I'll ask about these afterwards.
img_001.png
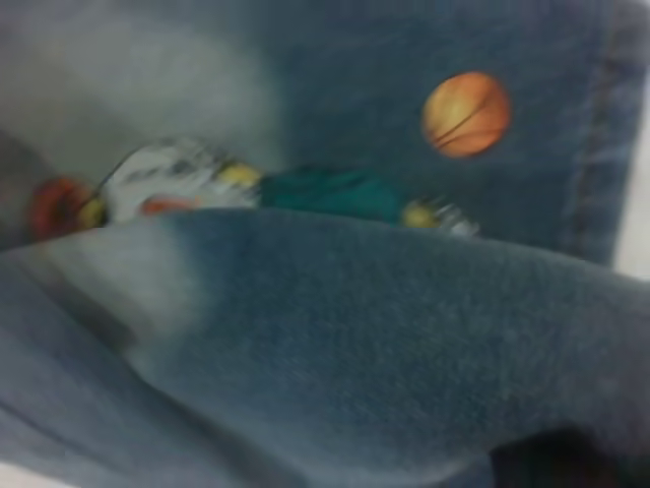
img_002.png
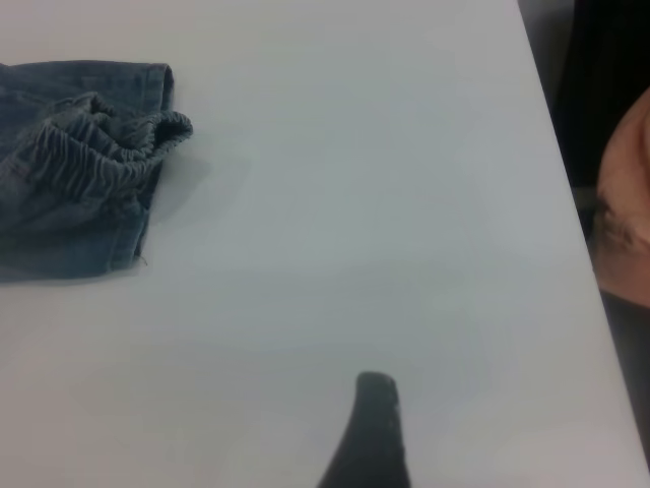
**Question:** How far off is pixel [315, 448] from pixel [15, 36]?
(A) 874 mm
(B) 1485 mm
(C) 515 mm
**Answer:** C

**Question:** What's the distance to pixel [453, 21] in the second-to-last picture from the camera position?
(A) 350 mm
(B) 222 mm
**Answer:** B

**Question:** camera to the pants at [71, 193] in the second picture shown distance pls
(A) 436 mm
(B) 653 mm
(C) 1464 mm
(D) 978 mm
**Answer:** A

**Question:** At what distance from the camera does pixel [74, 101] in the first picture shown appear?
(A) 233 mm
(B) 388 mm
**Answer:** A

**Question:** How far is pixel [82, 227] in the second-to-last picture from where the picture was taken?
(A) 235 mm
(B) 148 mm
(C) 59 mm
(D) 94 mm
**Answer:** A

